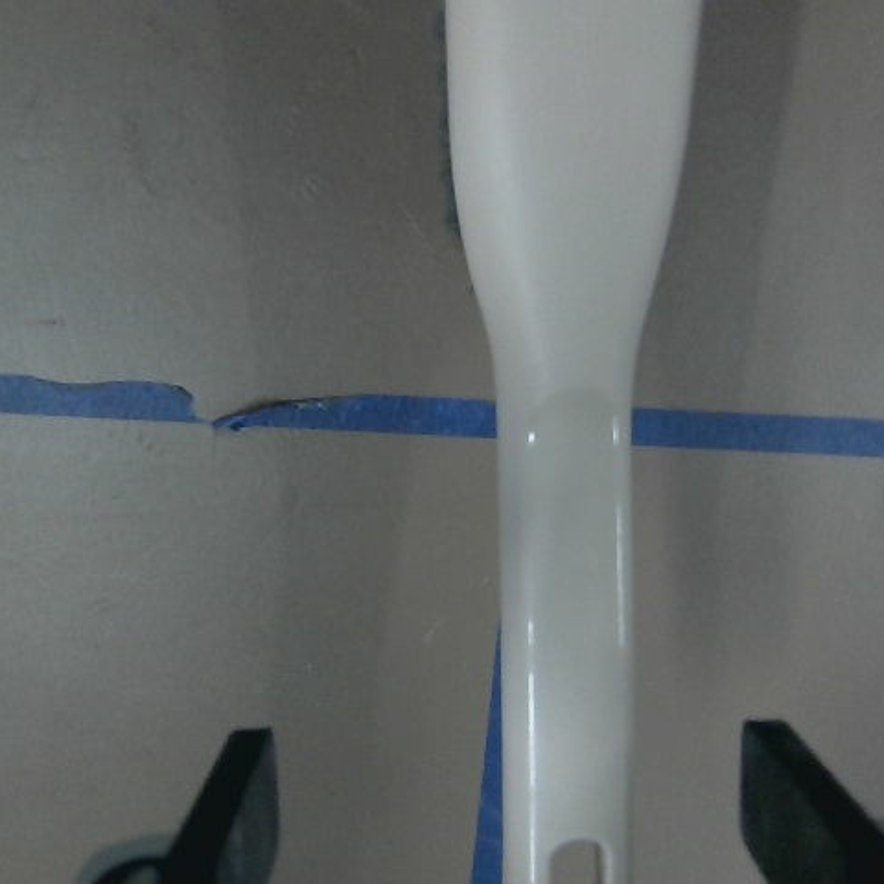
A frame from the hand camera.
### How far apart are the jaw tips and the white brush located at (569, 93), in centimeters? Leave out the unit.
11.7

